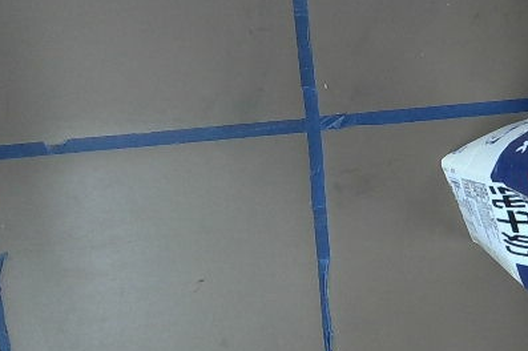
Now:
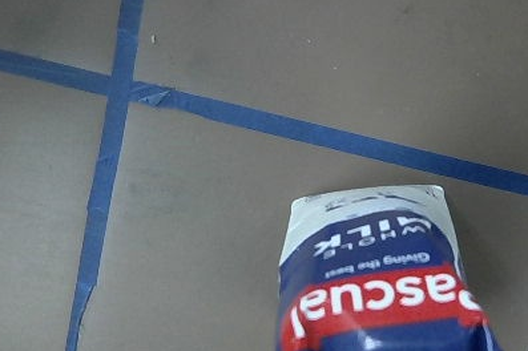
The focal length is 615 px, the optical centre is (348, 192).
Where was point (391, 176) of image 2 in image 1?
[499, 122]
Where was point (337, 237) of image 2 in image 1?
[527, 141]
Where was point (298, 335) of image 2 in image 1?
out of view
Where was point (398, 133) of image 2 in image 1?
[495, 93]
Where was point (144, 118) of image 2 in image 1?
[333, 139]
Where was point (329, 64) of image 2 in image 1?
[439, 64]
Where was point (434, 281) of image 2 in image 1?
out of view
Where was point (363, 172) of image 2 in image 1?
[481, 125]
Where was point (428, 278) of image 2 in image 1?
out of view
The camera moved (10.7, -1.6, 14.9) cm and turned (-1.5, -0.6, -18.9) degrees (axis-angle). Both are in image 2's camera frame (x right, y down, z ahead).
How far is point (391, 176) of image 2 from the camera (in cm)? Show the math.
Match in image 1: (499, 122)
Lens distortion: small
With the camera's turn undone = (499, 122) rotated by (1.5, 0.6, 18.9) degrees = (523, 160)
Shift in x = 523 − 391 = 132 px
Pixels from centre = 523 − 348 = 175 px
Depth = (focal length × move right − pixels from centre × move ahead) / shift = (615 × 10.7 − 175 × 14.9) / 132 = (6580.5 − 2607.5) / 132 = 3973 / 132 = 30.1 cm
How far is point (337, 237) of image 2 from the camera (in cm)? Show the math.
Match in image 1: (527, 141)
Lens distortion: small
With the camera's turn undone = (527, 141) rotated by (1.5, 0.6, 18.9) degrees = (544, 187)
Shift in x = 544 − 337 = 207 px
Pixels from centre = 544 − 348 = 196 px
Depth = (focal length × move right − pixels from centre × move ahead) / shift = (615 × 10.7 − 196 × 14.9) / 207 = (6580.5 − 2920.4) / 207 = 3660.1 / 207 = 17.7 cm
